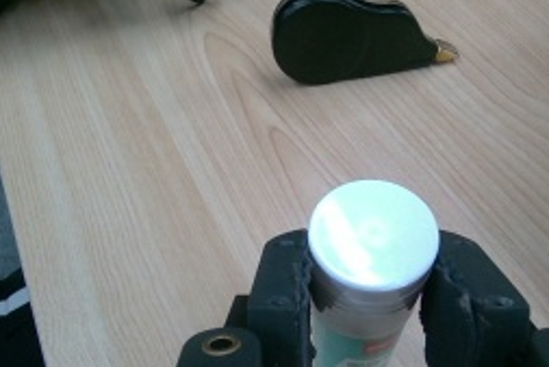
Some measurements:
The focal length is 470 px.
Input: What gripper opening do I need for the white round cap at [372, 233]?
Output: 25 mm
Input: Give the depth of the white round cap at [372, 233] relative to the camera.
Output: 91 mm
